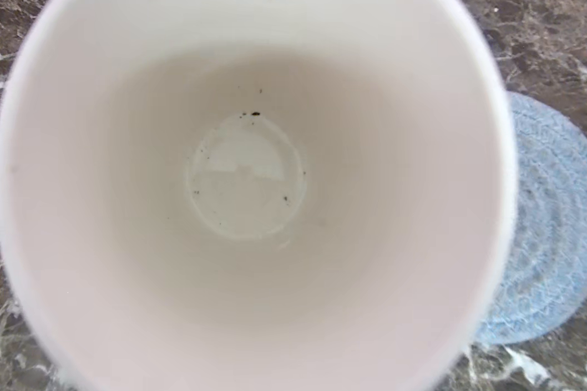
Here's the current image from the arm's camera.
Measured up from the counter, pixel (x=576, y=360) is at 0 millimetres.
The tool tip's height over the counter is 88 millimetres.
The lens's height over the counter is 186 millimetres.
